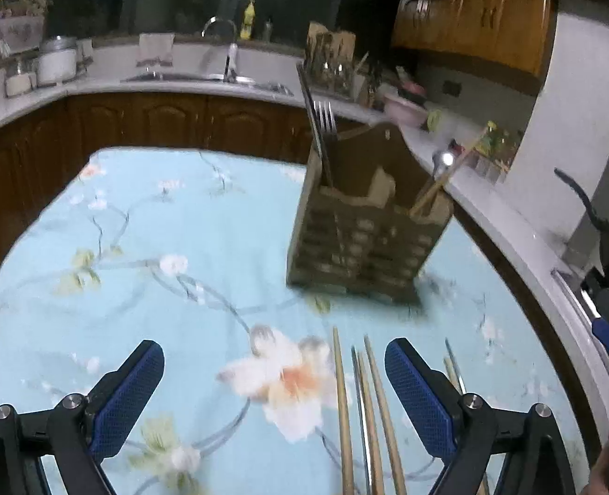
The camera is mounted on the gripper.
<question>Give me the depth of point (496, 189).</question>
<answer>It's about 846 mm away.</answer>
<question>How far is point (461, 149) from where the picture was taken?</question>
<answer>It's roughly 1216 mm from the lens.</answer>
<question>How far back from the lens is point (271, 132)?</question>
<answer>1200 mm from the camera.</answer>
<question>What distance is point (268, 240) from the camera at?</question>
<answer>Looks like 363 mm.</answer>
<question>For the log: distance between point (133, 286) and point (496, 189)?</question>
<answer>I'd say 1076 mm.</answer>
